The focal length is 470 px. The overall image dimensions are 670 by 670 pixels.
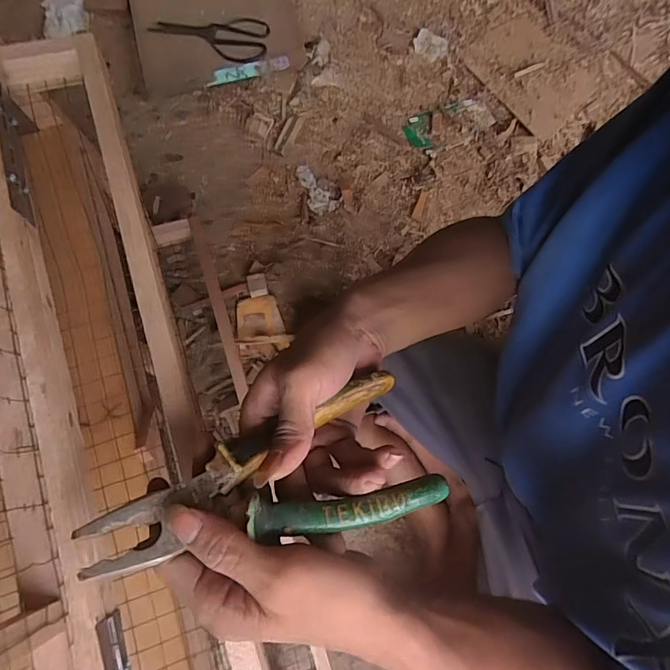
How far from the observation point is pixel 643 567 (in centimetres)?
25.3

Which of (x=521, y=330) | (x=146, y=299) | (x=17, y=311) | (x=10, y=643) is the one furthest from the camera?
(x=521, y=330)

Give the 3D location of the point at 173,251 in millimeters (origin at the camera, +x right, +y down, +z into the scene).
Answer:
(-266, -137, 771)

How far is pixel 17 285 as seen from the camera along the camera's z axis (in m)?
0.297

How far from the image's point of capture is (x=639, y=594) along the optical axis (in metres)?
0.256

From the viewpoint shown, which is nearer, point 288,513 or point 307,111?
point 288,513

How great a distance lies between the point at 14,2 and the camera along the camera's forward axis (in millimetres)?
901

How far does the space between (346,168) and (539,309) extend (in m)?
0.519

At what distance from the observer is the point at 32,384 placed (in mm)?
280

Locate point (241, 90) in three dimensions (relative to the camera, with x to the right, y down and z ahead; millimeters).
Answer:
(-165, -431, 823)

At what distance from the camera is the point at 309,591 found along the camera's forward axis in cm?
21.6

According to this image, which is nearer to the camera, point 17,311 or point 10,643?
point 10,643

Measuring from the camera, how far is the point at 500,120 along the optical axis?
0.816 meters

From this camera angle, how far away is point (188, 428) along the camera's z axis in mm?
315

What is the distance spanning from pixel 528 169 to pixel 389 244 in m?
0.270

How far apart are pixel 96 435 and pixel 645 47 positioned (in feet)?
3.505

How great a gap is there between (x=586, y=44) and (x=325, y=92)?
488 millimetres

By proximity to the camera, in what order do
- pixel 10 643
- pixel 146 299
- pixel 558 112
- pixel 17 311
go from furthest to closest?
pixel 558 112 > pixel 146 299 > pixel 17 311 > pixel 10 643

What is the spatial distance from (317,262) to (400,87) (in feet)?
1.209

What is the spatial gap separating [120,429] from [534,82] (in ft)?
2.863

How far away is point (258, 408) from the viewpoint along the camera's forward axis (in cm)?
27.3

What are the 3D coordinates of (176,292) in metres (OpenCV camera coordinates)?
(-0.258, -0.069, 0.760)

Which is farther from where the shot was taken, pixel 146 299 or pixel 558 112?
pixel 558 112
